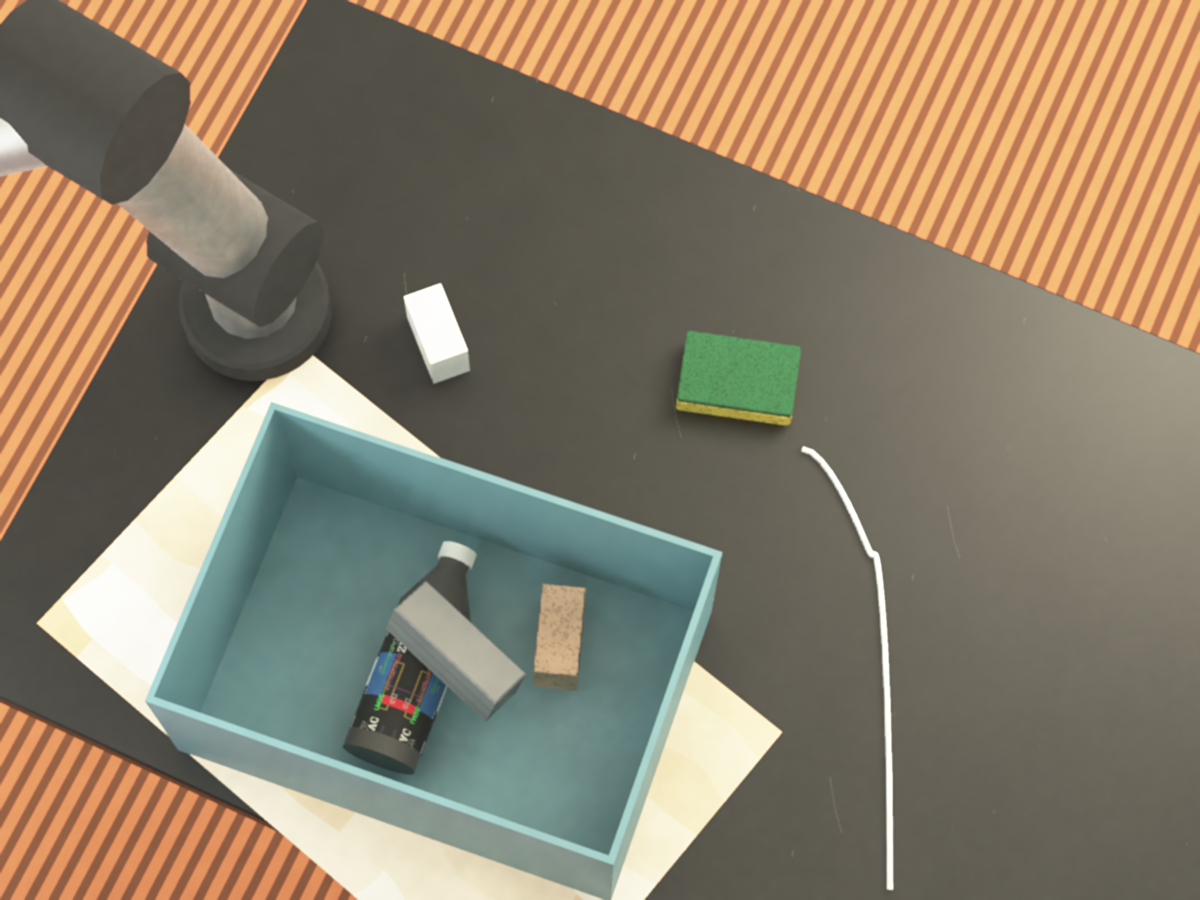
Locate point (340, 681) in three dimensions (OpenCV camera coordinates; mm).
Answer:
(-217, 194, 2073)

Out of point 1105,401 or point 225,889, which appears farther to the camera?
point 225,889

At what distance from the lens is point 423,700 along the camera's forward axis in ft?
6.599

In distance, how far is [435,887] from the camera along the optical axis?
2019 mm

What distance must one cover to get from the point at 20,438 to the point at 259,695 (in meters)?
1.113

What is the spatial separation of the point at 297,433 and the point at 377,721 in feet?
0.795

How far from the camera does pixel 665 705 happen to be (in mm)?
1897

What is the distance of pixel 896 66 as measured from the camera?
325.4 centimetres

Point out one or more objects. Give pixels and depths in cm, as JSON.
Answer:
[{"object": "sponge", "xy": [738, 378], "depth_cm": 214.2}, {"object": "box", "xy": [559, 637], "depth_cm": 203.4}]

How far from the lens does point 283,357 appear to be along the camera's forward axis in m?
2.137

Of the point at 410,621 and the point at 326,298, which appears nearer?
the point at 410,621

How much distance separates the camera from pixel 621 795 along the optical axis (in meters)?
2.042

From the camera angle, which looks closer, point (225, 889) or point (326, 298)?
point (326, 298)

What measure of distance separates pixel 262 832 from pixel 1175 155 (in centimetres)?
144.6

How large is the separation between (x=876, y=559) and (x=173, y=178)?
70.6cm

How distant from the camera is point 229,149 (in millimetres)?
2243

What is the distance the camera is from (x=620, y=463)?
7.035ft

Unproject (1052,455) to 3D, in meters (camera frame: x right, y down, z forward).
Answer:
(0.393, 0.005, 2.150)
